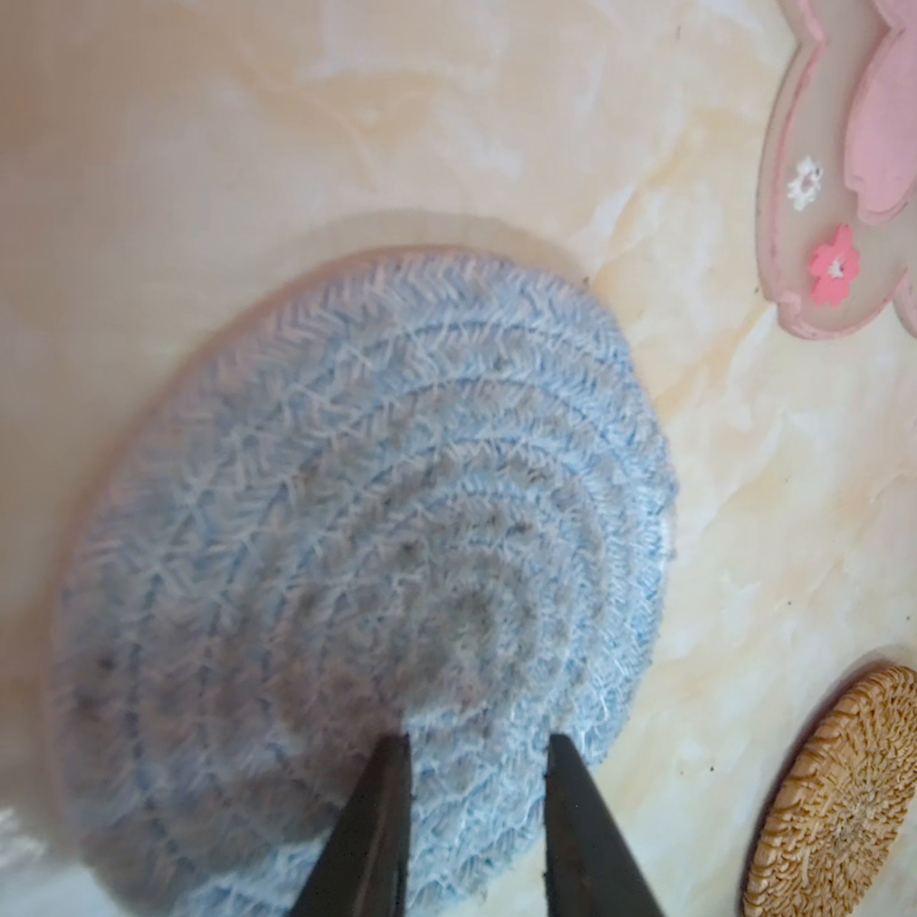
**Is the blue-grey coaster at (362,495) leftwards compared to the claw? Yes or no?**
yes

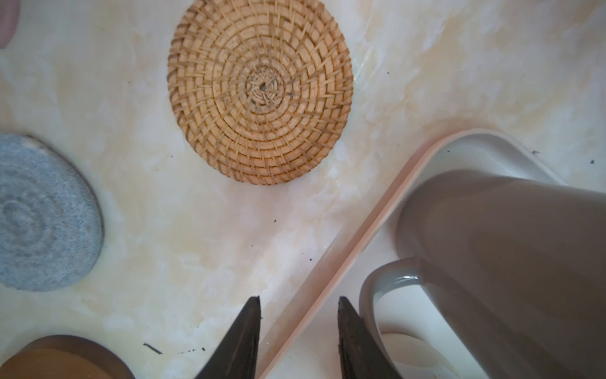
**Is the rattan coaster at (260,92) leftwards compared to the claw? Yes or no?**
yes

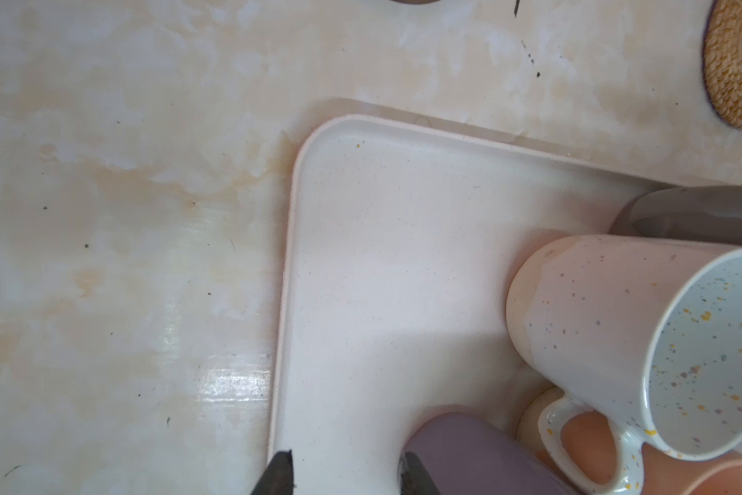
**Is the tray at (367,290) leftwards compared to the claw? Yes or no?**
no

